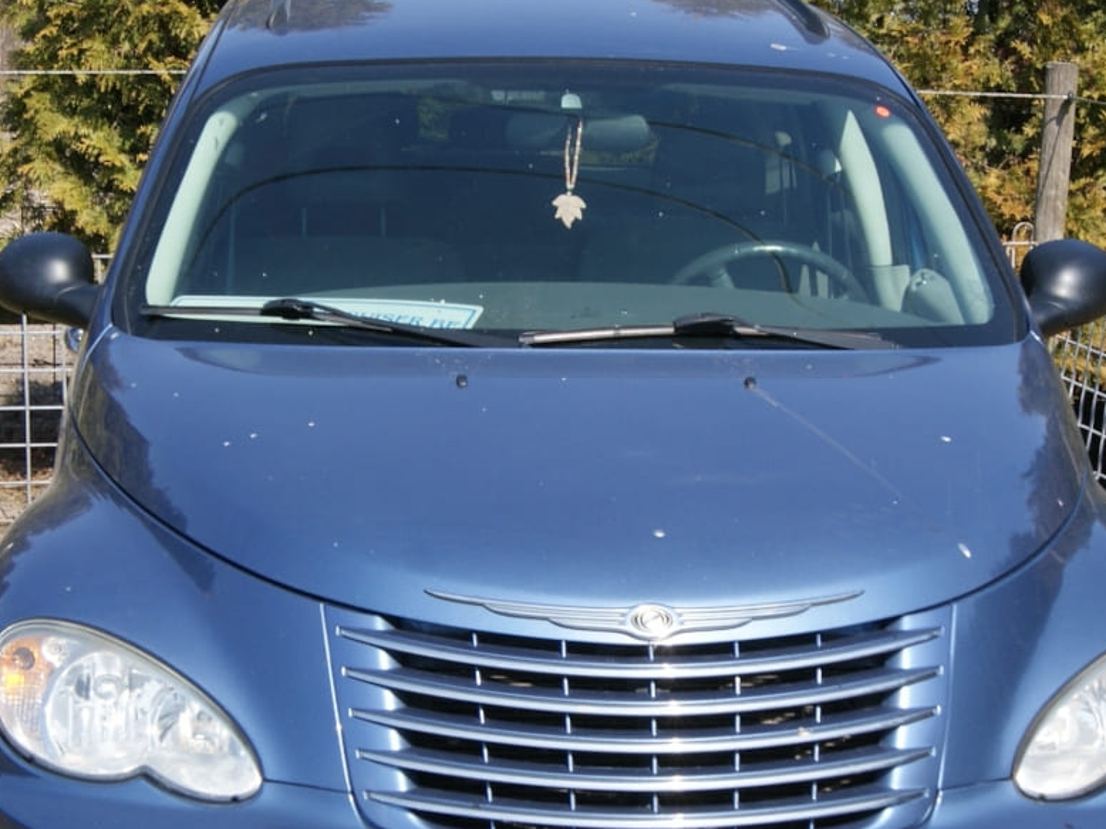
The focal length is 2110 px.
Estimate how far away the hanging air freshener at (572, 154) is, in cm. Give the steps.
Endpoints: (568, 91), (568, 228)
Real size ≈ 28.1 cm
Size in the image = 228 − 91 = 137 px
Depth = focal length × real size / size in the image = 2110 × 28.1 / 137 = 432.8 cm
